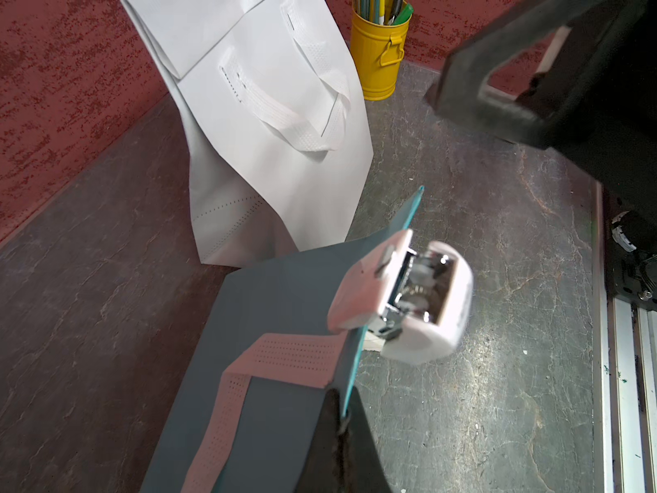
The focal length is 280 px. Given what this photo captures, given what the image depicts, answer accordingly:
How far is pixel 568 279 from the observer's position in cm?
35.5

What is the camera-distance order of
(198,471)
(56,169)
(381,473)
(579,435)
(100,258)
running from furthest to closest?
(56,169) → (100,258) → (579,435) → (198,471) → (381,473)

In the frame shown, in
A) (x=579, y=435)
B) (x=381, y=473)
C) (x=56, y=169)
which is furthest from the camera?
(x=56, y=169)

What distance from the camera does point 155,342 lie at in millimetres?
315

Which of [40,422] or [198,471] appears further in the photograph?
[40,422]

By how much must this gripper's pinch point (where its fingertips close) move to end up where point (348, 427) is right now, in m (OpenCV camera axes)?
(0.001, -0.004, -0.020)

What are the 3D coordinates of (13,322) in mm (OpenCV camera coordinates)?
(-347, 78, 323)

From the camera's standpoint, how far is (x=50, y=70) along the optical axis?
0.360 metres

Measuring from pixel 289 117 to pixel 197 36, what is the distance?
8.3 centimetres

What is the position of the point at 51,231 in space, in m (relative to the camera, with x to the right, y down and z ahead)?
(-0.355, -0.019, 0.373)

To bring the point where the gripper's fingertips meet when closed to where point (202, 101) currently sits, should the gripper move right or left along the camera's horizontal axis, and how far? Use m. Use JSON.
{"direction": "left", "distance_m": 0.081}

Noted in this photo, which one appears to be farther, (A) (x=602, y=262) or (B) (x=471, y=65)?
(A) (x=602, y=262)

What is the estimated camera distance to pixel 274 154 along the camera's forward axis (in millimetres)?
225

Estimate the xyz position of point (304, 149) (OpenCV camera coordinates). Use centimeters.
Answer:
(-2.2, -8.4, 25.8)

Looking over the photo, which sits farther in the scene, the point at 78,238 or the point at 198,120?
the point at 78,238

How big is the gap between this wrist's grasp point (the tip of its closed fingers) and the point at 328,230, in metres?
0.213

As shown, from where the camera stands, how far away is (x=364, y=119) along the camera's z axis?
0.366 meters

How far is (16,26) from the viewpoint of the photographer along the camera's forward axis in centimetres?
32.0

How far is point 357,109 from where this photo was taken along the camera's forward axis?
1.127 ft

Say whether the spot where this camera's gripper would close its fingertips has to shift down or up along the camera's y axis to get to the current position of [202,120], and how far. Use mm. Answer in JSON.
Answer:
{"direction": "up", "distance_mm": 122}

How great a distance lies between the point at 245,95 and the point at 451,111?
180 mm

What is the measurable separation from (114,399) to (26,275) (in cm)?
19.0

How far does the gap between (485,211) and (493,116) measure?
1.201 feet

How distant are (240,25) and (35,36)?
31.1 cm

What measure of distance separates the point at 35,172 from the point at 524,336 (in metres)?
0.661

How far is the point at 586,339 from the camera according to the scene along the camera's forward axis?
32.1 centimetres

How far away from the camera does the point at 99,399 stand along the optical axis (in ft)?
0.952
